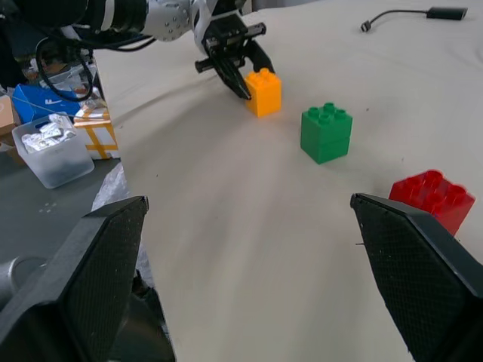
Q: If you walked around to the far side and faced the camera, would the orange-yellow cube at (264, 84) be on your left or right relative to the red cube at (426, 191)?
A: Right.
Q: Turn this picture upside down. Is the red cube at (426, 191) then on the right or left of the orange-yellow cube at (264, 84)?
A: Left.
Q: Were the two exactly the same model, which would appear tinier in this gripper's view, the red cube at (426, 191) or the orange-yellow cube at (264, 84)?
A: The orange-yellow cube.
Q: Switching sharp focus from the red cube at (426, 191) to the orange-yellow cube at (264, 84), should the focus distance move farther or nearer?
A: Farther.
